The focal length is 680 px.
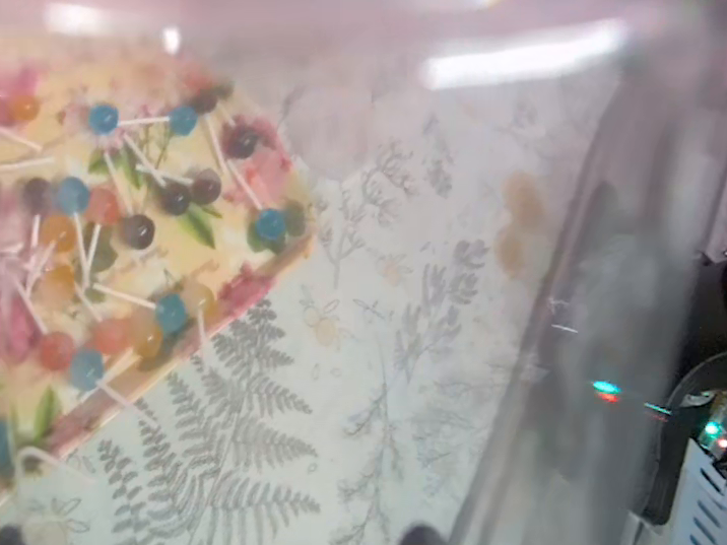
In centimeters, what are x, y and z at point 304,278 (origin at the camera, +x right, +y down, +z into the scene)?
(-2.8, 0.2, 29.9)

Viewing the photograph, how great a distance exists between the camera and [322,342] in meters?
0.299

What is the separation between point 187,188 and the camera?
26.2cm

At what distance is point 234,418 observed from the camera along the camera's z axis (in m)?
0.256

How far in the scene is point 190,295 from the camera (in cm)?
26.0

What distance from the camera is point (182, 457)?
23.0 centimetres

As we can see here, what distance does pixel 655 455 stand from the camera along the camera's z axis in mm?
433

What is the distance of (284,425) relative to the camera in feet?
0.899

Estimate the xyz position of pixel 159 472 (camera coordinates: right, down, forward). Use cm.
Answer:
(-6.6, 5.9, 21.9)

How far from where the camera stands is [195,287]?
0.265 meters

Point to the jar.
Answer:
(219, 64)
